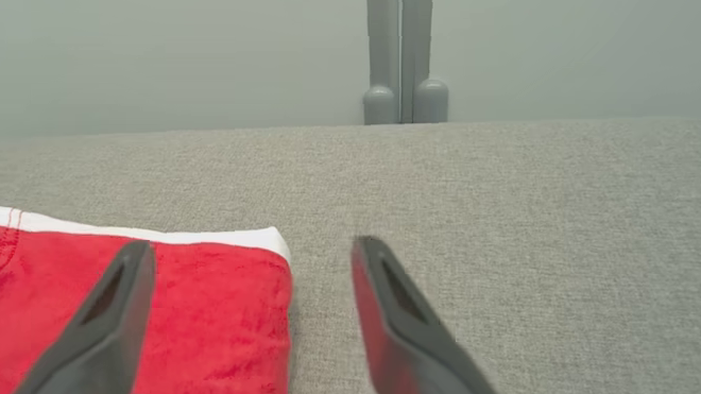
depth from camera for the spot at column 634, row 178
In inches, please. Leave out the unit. 12.2
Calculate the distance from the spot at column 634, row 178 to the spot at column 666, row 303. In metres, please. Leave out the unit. 0.088
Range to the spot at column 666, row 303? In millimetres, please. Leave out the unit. 244
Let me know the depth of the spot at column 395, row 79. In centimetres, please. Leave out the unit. 64.8
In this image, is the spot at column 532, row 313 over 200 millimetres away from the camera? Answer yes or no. yes
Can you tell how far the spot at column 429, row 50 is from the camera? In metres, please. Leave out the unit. 0.628
